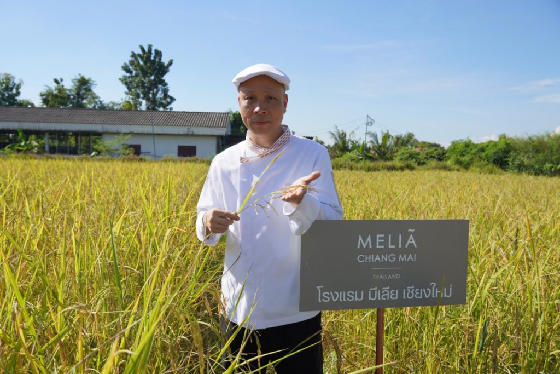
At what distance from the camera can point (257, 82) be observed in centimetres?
118

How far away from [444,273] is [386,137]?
811 inches

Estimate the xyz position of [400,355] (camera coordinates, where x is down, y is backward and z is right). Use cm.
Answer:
(67, -153, 48)

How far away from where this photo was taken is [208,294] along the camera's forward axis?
85.1 inches

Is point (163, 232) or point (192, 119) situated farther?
point (192, 119)

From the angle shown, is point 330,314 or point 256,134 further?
point 330,314

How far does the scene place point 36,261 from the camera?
119cm

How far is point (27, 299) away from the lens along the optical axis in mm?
1114

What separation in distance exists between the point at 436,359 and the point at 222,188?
38.7 inches

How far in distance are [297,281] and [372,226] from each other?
29 centimetres

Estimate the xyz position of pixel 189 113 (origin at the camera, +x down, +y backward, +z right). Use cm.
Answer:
(-519, -2706, -642)

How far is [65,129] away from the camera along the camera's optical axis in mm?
24078

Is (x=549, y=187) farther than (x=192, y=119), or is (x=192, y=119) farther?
(x=192, y=119)

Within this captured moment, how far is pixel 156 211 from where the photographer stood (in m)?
2.54

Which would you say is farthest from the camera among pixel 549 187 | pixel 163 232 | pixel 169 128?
pixel 169 128

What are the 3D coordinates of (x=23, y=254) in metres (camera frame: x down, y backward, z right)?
(0.19, -1.07, -0.72)

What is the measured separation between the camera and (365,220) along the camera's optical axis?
1130mm

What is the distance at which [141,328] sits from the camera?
0.72m

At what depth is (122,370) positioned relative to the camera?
867mm

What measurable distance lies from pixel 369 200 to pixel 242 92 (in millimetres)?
2762

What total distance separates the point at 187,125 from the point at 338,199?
957 inches

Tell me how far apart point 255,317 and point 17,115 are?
97.1 feet

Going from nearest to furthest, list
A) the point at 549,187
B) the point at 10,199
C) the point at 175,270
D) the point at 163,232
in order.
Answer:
1. the point at 175,270
2. the point at 163,232
3. the point at 10,199
4. the point at 549,187
